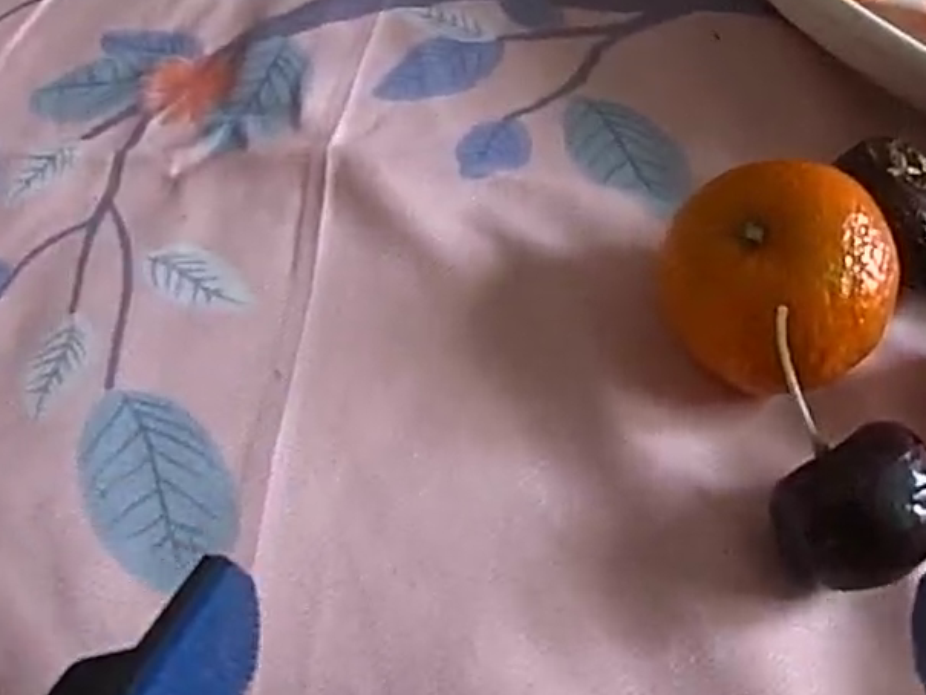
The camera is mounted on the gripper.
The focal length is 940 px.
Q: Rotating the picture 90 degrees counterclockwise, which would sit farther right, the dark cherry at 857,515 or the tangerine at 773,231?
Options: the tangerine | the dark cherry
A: the dark cherry
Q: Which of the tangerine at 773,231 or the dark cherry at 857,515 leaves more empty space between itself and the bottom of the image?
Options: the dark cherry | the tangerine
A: the tangerine
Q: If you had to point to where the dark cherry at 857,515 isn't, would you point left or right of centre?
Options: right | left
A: left
